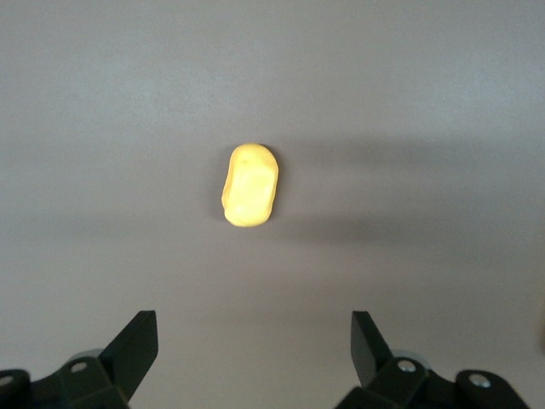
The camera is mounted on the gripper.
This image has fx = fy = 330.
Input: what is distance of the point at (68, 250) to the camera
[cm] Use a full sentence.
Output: The estimated depth of the point at (68, 250) from the camera is 41.7cm.
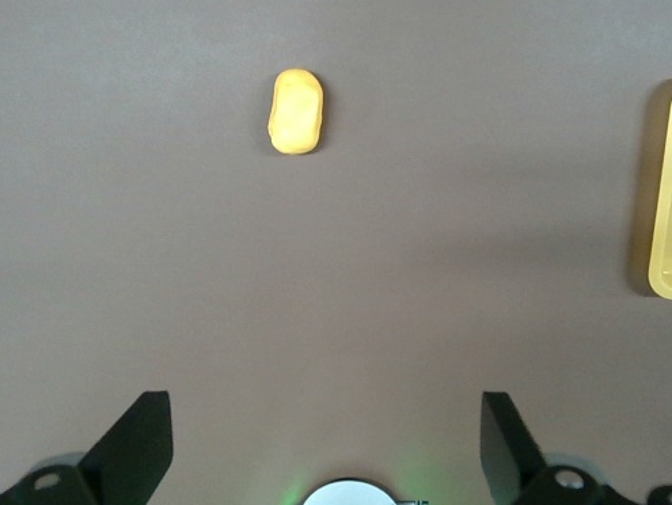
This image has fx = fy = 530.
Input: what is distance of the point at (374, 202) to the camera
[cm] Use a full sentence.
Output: The estimated depth of the point at (374, 202) from the camera is 63.0cm.
